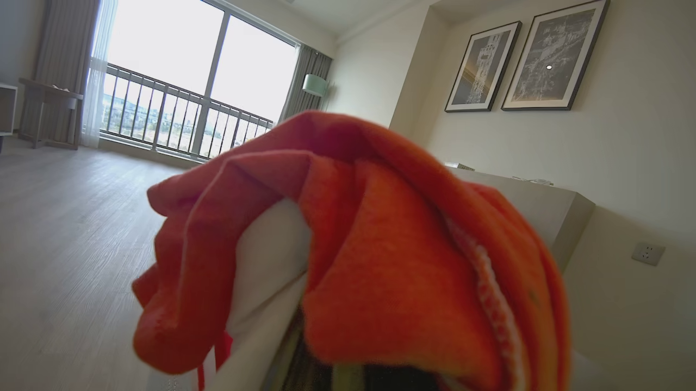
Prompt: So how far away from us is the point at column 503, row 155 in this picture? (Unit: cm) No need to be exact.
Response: Approximately 172 cm.

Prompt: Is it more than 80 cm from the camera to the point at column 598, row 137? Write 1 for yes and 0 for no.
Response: 1

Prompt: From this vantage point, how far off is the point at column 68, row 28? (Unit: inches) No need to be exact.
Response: Around 98 in.

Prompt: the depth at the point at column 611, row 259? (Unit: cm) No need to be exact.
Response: Depth: 117 cm.

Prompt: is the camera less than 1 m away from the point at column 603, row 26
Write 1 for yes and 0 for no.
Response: 0

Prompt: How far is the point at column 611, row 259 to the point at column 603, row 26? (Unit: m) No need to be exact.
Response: I'd say 1.23 m.

